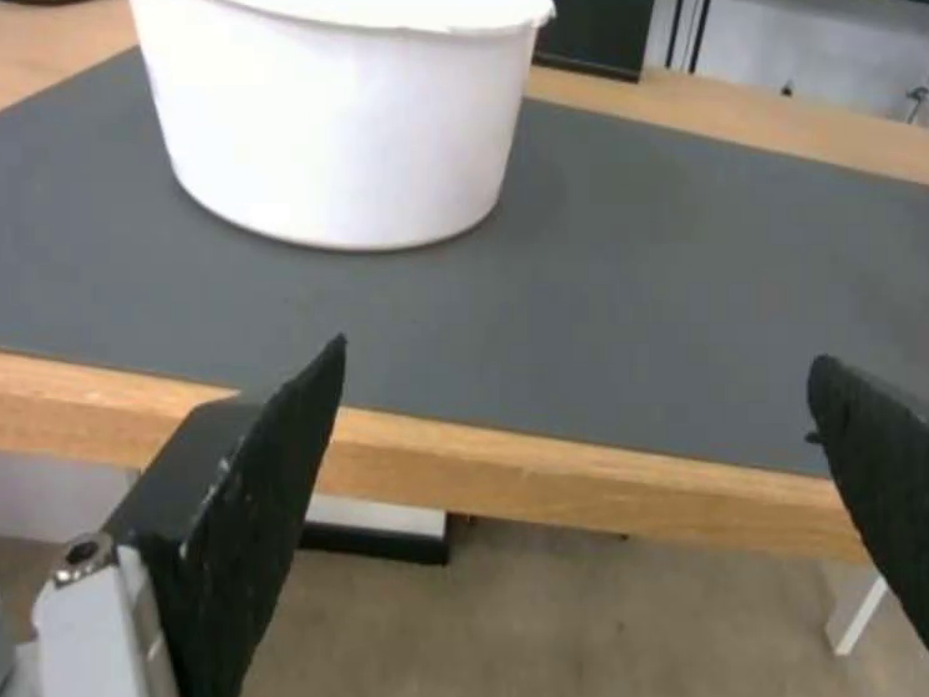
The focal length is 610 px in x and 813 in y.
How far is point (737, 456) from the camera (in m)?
0.26
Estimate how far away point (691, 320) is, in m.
0.33
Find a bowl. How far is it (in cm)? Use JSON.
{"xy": [329, 111], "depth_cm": 26.4}
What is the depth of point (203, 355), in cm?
23.9
